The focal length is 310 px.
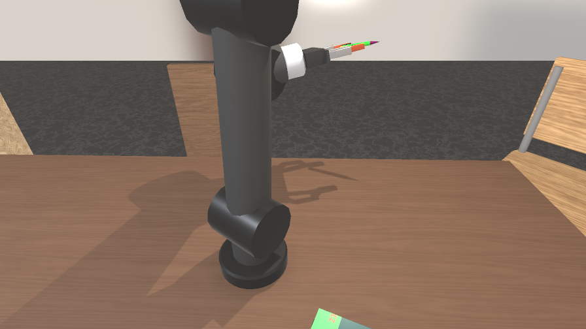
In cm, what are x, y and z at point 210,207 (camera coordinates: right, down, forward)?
(-14.9, 7.9, 57.1)

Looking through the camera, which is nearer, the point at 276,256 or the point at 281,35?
the point at 281,35

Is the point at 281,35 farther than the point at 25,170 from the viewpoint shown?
No

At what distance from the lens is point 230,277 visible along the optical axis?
1.938 feet

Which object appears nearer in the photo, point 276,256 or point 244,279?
point 244,279

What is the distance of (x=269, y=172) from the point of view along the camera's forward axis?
527 mm

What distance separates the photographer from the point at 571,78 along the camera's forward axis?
1135mm

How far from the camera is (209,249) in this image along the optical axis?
68.0 centimetres

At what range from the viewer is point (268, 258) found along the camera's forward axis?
612 millimetres

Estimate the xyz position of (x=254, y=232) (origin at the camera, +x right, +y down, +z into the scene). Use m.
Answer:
(-0.062, 0.112, 0.514)

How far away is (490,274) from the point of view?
61.8 cm

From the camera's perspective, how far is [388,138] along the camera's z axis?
2.429 m

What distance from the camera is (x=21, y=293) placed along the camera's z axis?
0.594 metres

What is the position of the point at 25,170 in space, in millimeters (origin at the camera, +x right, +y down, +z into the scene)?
(-807, 19, 950)

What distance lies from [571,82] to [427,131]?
1.377 metres

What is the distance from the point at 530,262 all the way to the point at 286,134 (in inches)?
77.82

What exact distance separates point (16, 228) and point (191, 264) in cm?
45.7

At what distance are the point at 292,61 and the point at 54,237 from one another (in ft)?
2.179

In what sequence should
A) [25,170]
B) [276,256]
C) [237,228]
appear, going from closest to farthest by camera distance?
[237,228] < [276,256] < [25,170]

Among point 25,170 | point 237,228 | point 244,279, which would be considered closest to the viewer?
point 237,228

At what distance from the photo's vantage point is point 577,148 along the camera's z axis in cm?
119.4

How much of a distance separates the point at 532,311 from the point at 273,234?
1.559 ft

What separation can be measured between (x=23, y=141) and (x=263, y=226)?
7.447 ft
